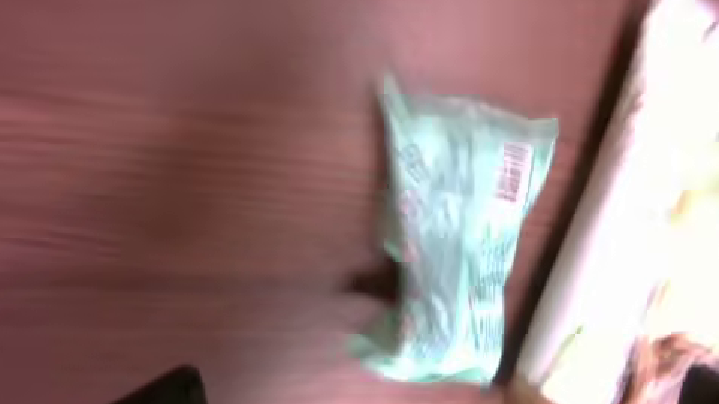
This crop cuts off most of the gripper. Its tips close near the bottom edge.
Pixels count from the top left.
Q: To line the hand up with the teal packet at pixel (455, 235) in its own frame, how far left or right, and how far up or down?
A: Right by 1.0 cm / down by 2.5 cm
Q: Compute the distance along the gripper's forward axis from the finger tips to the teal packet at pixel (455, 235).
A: Roughly 11.4 cm
